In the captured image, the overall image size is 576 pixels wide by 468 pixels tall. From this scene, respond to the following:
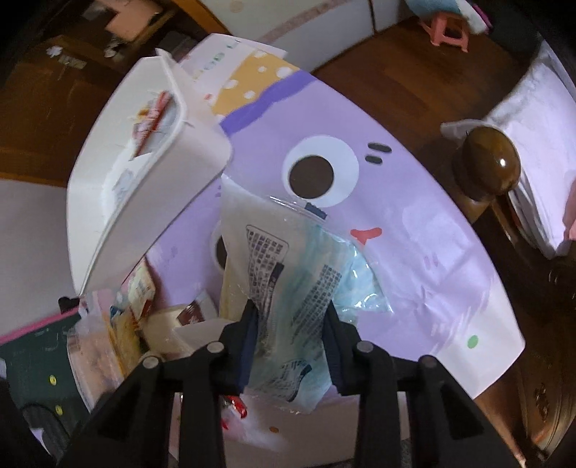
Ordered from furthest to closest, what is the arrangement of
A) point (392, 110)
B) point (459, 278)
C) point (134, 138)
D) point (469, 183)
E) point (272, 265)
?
point (392, 110) → point (469, 183) → point (134, 138) → point (459, 278) → point (272, 265)

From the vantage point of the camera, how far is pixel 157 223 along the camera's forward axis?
0.716 feet

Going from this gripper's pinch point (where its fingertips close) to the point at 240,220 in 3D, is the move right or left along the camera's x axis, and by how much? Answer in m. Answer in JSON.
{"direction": "left", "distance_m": 0.025}

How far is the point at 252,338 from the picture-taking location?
3.62 inches

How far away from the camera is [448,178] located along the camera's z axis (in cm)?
30.6

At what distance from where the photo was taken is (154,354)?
23.7 cm

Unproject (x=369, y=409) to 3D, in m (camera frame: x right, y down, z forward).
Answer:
(0.022, 0.045, 0.046)

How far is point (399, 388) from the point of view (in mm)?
61

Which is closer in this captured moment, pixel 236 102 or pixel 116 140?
pixel 236 102

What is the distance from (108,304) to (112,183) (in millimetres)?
237

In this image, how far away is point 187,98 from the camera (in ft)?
0.489

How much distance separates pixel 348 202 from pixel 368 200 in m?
0.017

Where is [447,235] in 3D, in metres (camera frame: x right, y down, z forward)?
(0.126, -0.010, 0.143)

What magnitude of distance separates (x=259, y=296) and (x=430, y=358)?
80mm

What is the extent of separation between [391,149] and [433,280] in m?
0.113

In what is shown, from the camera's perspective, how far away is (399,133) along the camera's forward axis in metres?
0.743

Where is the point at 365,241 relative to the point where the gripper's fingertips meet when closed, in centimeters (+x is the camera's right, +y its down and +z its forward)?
(6.0, -4.1, 3.8)

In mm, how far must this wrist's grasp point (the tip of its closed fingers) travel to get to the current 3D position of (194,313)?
128

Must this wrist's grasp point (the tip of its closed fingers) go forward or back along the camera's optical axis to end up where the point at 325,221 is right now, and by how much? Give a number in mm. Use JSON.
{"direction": "forward", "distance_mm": 48}

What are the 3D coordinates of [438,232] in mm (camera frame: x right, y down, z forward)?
(119, -12, 145)

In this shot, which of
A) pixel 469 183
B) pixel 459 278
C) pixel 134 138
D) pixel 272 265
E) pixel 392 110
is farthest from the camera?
pixel 392 110

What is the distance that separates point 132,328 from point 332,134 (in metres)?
0.354

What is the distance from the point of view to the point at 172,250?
241 mm

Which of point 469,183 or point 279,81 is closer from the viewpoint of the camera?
point 279,81

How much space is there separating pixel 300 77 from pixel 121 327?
1.343 feet

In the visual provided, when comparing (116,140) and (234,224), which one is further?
(116,140)

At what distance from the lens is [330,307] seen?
102 mm
